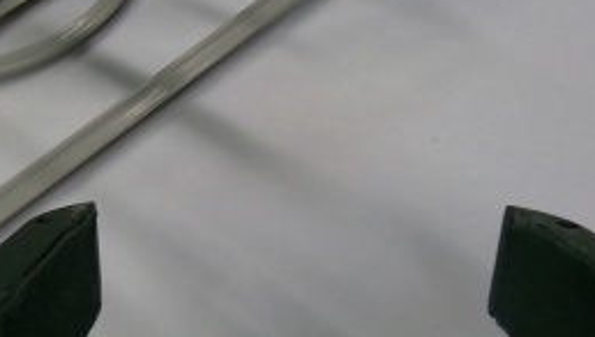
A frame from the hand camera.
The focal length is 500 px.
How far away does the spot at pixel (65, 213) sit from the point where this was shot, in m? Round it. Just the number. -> 0.09
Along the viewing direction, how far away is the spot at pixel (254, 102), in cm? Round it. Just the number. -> 19
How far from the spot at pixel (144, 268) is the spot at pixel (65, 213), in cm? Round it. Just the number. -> 7
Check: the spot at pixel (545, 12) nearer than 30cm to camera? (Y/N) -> Y
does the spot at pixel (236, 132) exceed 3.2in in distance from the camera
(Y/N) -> Y
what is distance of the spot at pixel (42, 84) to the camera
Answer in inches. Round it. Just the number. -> 8
